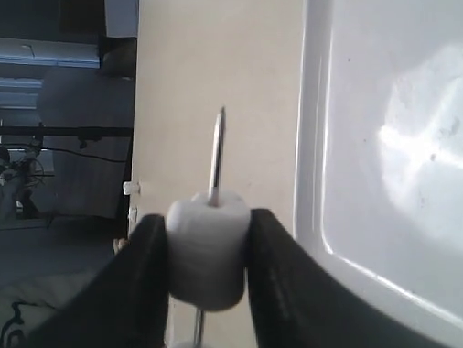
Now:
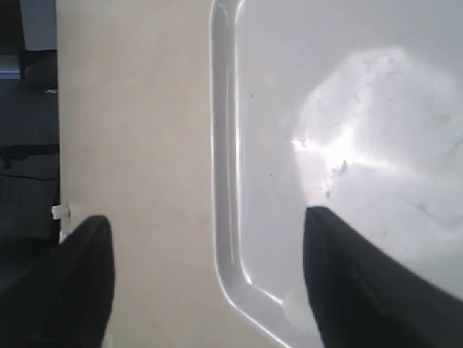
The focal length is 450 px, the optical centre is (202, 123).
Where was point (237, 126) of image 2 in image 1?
[328, 92]
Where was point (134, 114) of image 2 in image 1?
[213, 89]
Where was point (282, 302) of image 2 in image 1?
[368, 272]
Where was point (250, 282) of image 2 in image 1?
[331, 252]
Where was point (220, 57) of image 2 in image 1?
[314, 20]
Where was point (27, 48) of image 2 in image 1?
[108, 34]
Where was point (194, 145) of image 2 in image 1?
[277, 115]
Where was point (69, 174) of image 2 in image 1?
[142, 153]
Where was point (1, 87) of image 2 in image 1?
[81, 72]
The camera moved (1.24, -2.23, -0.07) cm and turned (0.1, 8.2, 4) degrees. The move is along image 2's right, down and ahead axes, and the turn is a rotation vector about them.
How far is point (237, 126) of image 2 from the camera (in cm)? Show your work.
Match in image 1: (328, 92)
Lens distortion: small
Corrected for the turn = (328, 92) rotated by (-0.1, -8.2, -4) degrees = (258, 87)
Shift in y = 87 - 126 = -39 px
Pixels from centre = 87 - 123 = -36 px
Depth = (focal length * move down - pixels from centre * move ahead) / shift = (450 * (-2.23) - (-36) * (-0.07)) / (-39) = (-1003.5 - 2.52) / (-39) = -1006.02 / (-39) = 25.8 cm
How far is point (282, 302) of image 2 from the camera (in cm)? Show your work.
Match in image 1: (368, 272)
Lens distortion: small
Corrected for the turn = (368, 272) rotated by (-0.1, -8.2, -4) degrees = (308, 257)
Shift in y = 257 - 302 = -45 px
Pixels from centre = 257 - 123 = 134 px
Depth = (focal length * move down - pixels from centre * move ahead) / shift = (450 * (-2.23) - 134 * (-0.07)) / (-45) = (-1003.5 - (-9.38)) / (-45) = -994.12 / (-45) = 22.1 cm
